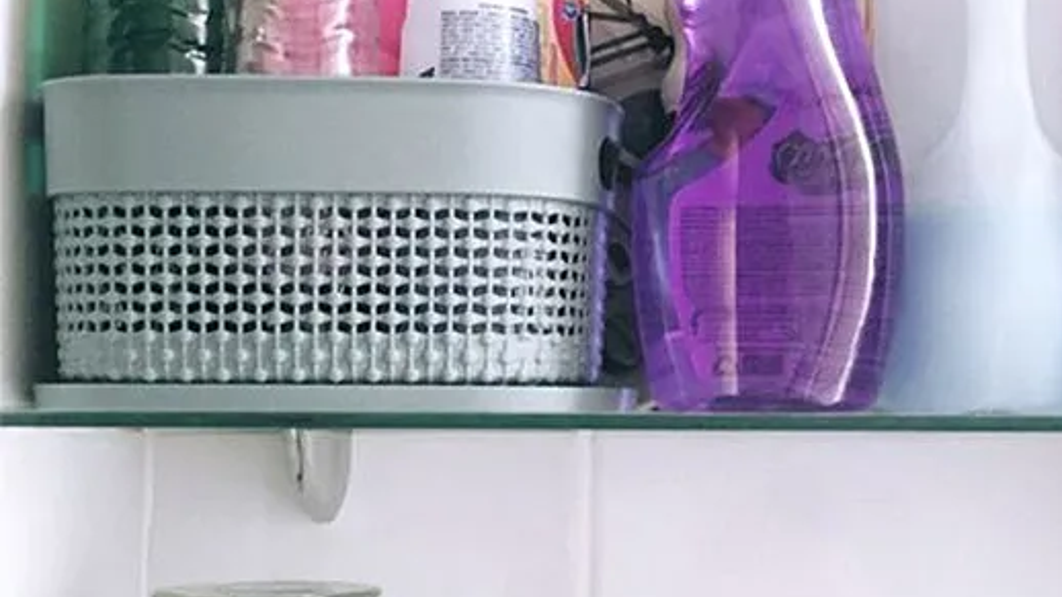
Question: Camera-to-purple detergent bottle at (769, 144) range, in cm? Return JSON.
Answer: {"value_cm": 135}

Question: What distance is the translucent white bottle at (987, 85) from the camera at, in cm? Return JSON.
Answer: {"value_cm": 138}

Question: How far is the translucent white bottle at (987, 85) away from the purple detergent bottle at (769, 144), in cm? Return JSON.
Answer: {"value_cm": 10}

Question: Taking depth into account, what's the distance between the spot at pixel (177, 530) and the gray plastic basket at (327, 232), in cm? Return JSON.
Answer: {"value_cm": 26}

Question: What's the depth of the gray plastic basket at (327, 232) in this frame, in cm? Return JSON.
Answer: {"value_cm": 131}

Question: Estimate the distance that separates the spot at pixel (823, 587) and the spot at pixel (58, 481). Use cm. Return JSON.
Answer: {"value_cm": 36}

Question: Would you say the spot at pixel (58, 481) sits under 60 cm away from the camera? Return JSON.
Answer: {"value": false}

Question: Find the distance between the spot at pixel (743, 280) and the camera. Use cm. Return JSON.
Answer: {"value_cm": 134}

